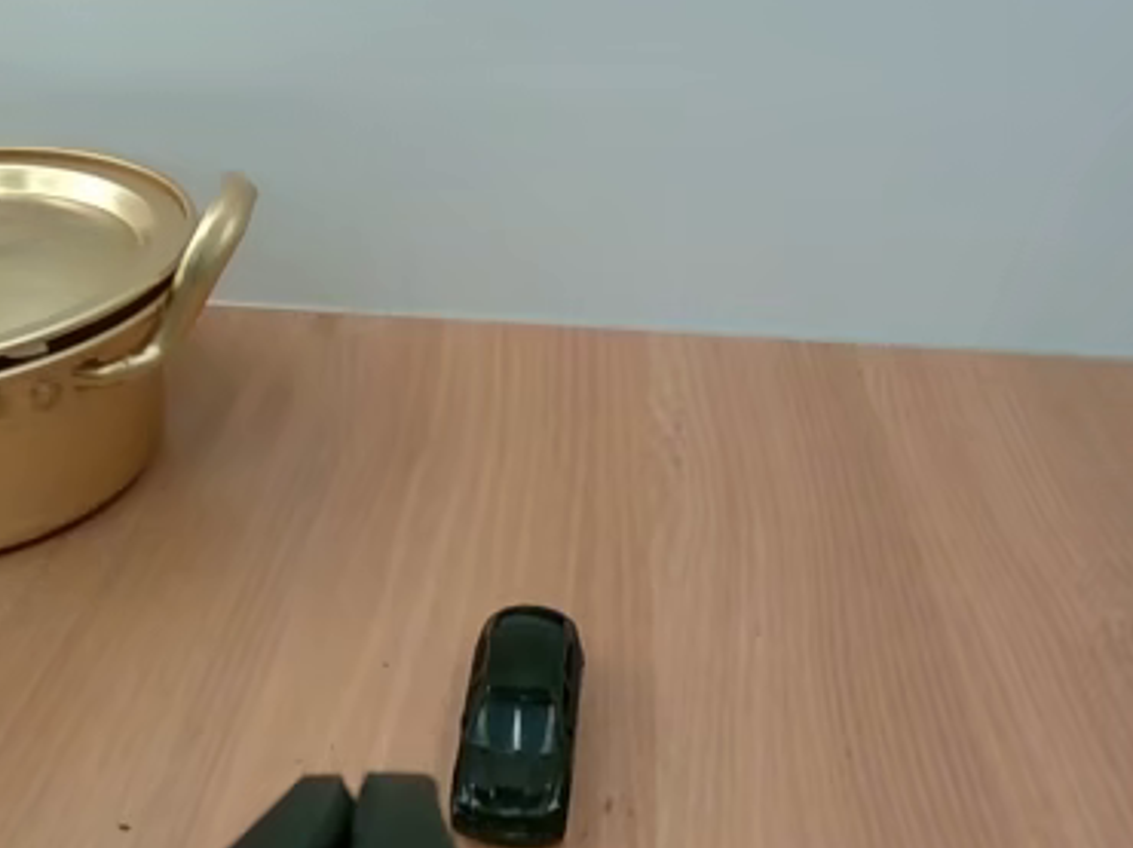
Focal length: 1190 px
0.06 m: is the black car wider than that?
no

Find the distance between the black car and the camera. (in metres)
0.29 m

